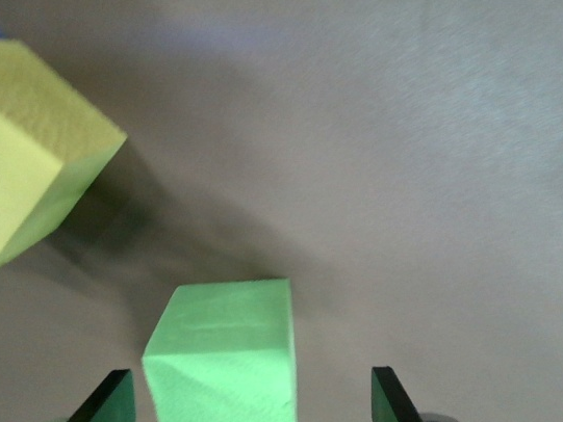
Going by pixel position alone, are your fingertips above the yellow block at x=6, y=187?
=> no
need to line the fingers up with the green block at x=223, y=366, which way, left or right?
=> left
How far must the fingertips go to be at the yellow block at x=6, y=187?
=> 112 mm
